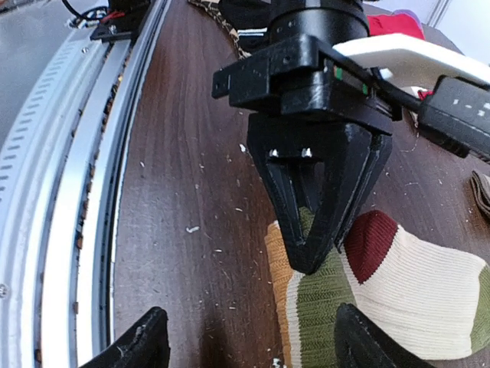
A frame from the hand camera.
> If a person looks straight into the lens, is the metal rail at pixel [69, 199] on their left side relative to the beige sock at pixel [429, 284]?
no
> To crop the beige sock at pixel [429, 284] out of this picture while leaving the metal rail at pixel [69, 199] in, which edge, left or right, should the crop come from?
right
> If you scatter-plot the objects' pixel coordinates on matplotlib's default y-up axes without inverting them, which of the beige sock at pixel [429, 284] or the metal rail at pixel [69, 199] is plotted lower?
the metal rail
